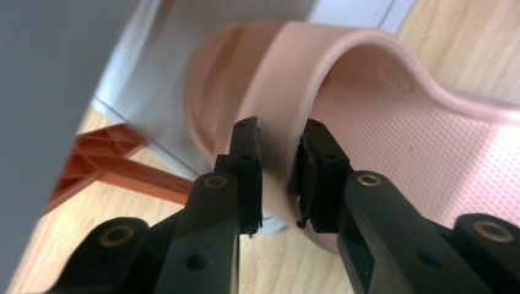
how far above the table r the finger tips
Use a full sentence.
The fingertips are 8.1 centimetres off the table.
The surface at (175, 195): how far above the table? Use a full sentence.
Measured up from the table, the surface at (175, 195) is at 5.2 centimetres.
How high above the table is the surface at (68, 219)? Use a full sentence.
The surface at (68, 219) is 0.0 centimetres above the table.
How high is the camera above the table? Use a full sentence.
The camera is 18.1 centimetres above the table.
